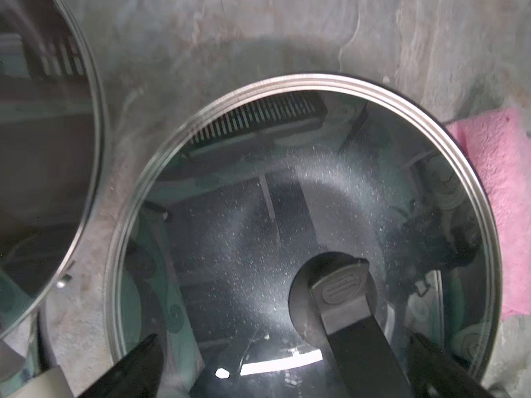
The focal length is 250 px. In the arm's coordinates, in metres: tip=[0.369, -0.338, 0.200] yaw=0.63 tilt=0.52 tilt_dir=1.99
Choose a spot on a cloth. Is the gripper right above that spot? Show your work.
Cloth: pixel (523, 170)
Where the gripper would land: (264, 253)
Offset right in the image ~ 0.290 m
Offset up in the image ~ 0.088 m
Image right, in the arm's axes = (cos(yaw), sin(yaw)) = (cos(0.63), sin(0.63)) = (0.808, 0.589)
Image up, in the arm's axes = (-sin(yaw), cos(yaw)) = (-0.589, 0.808)
Move = offset right * image right + offset up * image up = 0.290 * (0.808, 0.589) + 0.088 * (-0.589, 0.808) = (0.182, 0.242) m
Goal = tip + move = (0.369, -0.338) + (0.182, 0.242) = (0.551, -0.096) m
Length of the move = sqrt(0.182**2 + 0.242**2) = 0.303 m
Lined up (within 0.02 m)? 0.303 >= 0.02, so no
